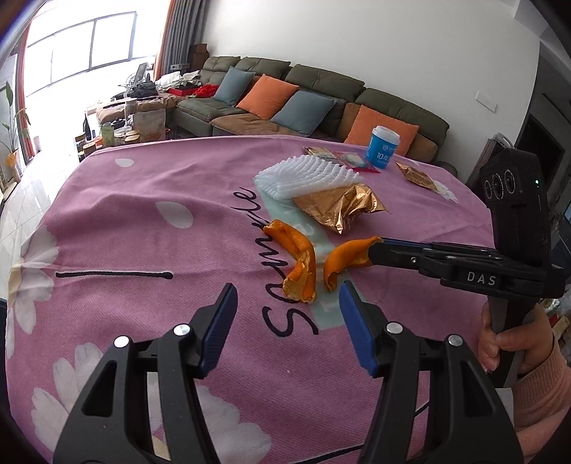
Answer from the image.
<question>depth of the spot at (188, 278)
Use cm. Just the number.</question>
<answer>13</answer>
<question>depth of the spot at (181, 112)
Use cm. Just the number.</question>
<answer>155</answer>
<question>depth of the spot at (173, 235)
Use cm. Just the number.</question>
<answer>16</answer>
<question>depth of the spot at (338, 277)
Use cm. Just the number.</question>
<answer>16</answer>
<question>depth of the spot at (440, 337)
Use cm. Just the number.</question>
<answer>13</answer>
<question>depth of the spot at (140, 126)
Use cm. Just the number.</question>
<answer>68</answer>
